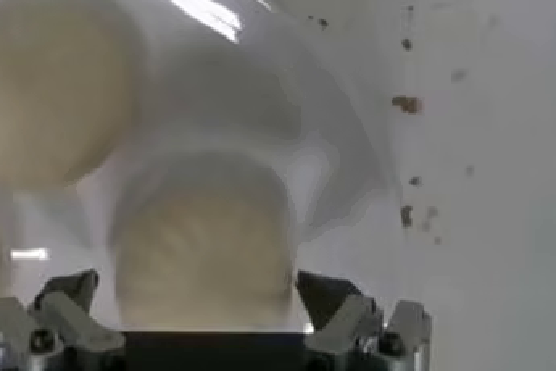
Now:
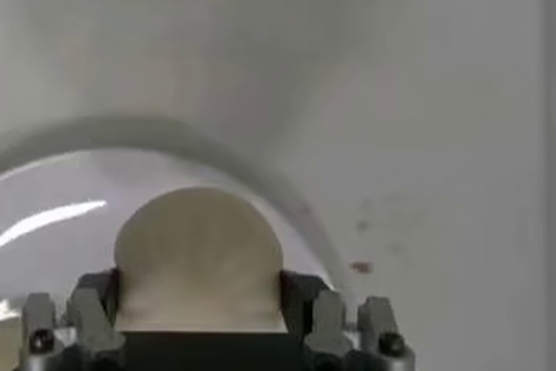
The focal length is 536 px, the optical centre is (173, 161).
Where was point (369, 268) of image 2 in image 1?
[417, 106]
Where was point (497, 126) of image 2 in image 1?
out of view
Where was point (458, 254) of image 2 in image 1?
[545, 81]
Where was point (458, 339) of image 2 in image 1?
[545, 201]
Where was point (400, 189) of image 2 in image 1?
out of view
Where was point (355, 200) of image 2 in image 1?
[395, 7]
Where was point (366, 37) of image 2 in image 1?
out of view
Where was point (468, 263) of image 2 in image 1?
out of view
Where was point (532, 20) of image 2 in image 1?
out of view
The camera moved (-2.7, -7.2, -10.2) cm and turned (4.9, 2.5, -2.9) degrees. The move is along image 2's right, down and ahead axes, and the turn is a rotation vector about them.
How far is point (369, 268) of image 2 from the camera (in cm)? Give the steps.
In image 1: (417, 106)
Lens distortion: small
Corrected for the turn = (417, 106) rotated by (-4.9, -2.5, 2.9) degrees = (390, 164)
Shift in y = 164 − 268 = -104 px
Pixels from centre = 164 − 161 = 3 px
Depth = (focal length × move down − pixels from centre × move ahead) ÷ shift = (536 × (-7.2) − 3 × (-10.2)) ÷ (-104) = (-3859.2 − (-30.6)) ÷ (-104) = -3828.6 ÷ (-104) = 36.8 cm
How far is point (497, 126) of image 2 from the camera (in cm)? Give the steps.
In image 1: out of view, so can't triangulate
Estimated depth ≈ 38.2 cm
